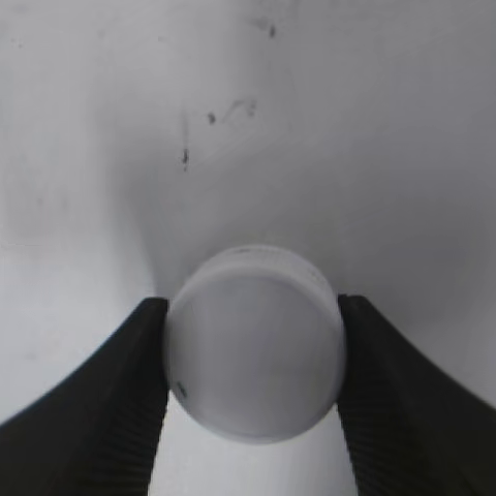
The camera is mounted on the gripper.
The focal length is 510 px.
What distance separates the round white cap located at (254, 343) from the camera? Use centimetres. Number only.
11
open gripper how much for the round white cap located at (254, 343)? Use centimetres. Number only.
4
